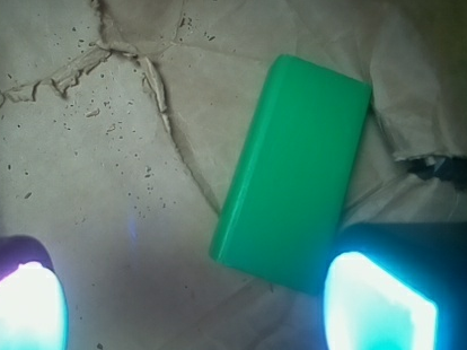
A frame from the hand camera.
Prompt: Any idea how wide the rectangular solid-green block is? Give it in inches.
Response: 1.3 inches.

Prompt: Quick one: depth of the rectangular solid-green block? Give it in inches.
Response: 4.4 inches.

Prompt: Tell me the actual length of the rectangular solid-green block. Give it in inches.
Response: 2.7 inches.

